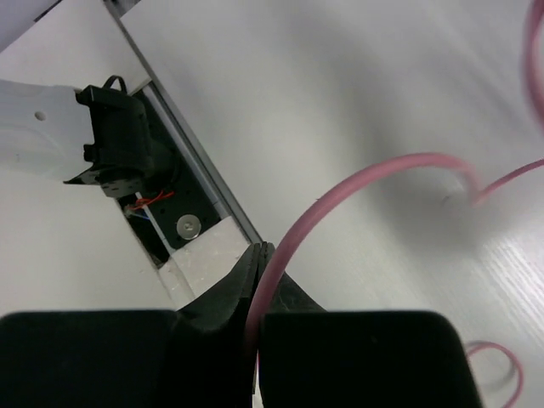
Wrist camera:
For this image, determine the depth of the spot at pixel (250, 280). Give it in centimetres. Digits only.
10.0
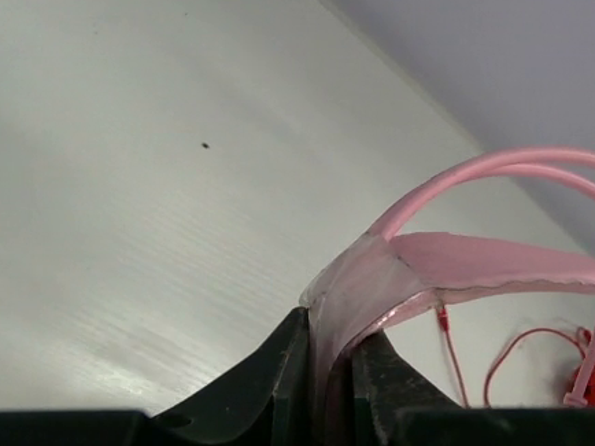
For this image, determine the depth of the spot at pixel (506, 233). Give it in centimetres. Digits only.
55.7
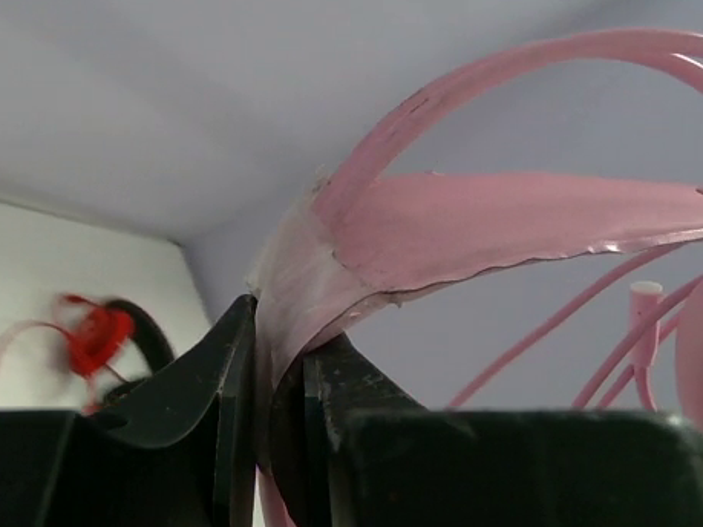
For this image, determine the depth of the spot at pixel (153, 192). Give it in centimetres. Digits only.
87.1
